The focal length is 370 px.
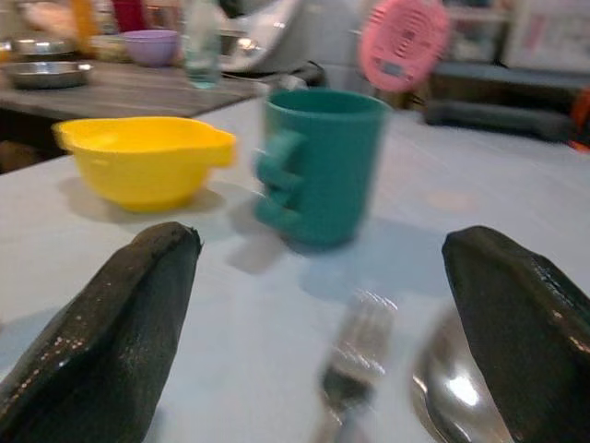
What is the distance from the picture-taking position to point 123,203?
0.910 feet

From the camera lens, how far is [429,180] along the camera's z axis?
0.384m

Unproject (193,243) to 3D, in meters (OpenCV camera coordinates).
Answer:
(-0.026, 0.007, 0.096)

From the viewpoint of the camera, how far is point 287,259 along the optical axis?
24.8 cm

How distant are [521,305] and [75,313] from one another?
7.8 centimetres

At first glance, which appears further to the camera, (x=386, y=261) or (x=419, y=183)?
(x=419, y=183)

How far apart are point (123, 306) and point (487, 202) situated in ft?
1.148

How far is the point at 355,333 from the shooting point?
18.5cm

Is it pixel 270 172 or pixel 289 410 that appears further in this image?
pixel 270 172

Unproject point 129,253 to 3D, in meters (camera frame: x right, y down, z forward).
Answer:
(-0.033, 0.007, 0.074)

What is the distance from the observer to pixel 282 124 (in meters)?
0.212

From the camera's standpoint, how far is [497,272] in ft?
0.252

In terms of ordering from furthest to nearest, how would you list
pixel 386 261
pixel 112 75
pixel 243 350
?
1. pixel 112 75
2. pixel 386 261
3. pixel 243 350

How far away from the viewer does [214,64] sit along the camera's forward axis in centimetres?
74.2

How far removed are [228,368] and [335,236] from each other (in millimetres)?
112

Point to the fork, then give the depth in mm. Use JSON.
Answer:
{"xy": [355, 365], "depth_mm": 166}

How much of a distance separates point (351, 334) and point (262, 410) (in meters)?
0.057

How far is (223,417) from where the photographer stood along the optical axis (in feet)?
0.491
